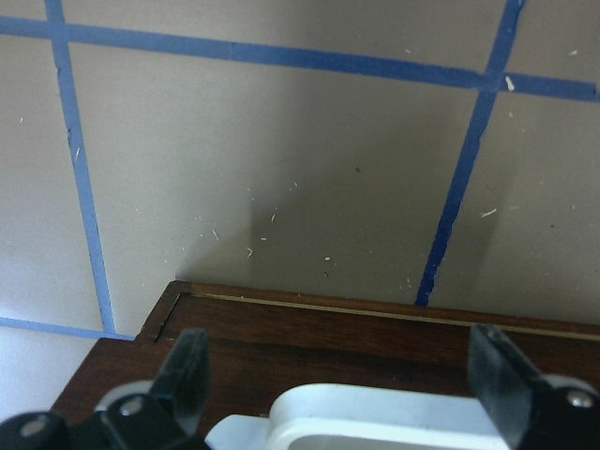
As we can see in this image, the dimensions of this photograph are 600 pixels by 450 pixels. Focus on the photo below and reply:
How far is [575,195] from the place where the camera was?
262 mm

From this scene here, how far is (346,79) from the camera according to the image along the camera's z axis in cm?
24.1

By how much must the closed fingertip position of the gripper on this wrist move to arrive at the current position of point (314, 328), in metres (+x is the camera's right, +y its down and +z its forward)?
(-0.007, 0.031, 0.131)

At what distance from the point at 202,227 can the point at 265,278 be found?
58 millimetres

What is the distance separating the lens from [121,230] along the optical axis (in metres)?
0.31

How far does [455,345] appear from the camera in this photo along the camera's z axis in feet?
0.94

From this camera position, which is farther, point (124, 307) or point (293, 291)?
point (124, 307)

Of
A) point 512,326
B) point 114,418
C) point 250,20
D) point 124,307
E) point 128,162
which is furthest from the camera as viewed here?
point 124,307

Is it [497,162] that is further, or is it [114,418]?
[497,162]

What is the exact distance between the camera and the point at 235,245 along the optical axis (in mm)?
304

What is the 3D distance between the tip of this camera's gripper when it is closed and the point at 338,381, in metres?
0.11

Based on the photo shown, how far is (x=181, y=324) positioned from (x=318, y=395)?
13.0 centimetres

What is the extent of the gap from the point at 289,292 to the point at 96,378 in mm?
134

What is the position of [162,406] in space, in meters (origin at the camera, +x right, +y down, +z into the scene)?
(-0.035, 0.044, 0.105)

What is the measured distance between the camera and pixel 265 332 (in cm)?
28.4

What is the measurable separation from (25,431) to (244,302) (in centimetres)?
21.9

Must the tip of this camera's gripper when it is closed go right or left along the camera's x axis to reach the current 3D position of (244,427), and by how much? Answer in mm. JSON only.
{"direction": "left", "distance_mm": 41}

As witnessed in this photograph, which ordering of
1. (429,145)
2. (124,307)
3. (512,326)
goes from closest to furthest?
(429,145), (512,326), (124,307)

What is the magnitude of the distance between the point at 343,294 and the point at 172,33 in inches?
7.87

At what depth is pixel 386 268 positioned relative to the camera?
0.989ft

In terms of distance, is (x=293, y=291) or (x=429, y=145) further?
(x=293, y=291)

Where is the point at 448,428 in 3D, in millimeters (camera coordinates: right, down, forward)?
(57, 83, 176)

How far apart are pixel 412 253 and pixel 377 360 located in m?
0.07

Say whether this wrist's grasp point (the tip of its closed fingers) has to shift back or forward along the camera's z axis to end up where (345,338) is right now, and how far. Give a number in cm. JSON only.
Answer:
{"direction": "forward", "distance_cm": 12.5}

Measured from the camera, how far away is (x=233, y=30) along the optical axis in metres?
0.23

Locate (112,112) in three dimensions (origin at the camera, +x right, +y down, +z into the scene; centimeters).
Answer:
(-11.7, -6.8, 26.4)

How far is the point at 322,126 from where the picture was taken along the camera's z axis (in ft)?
0.84
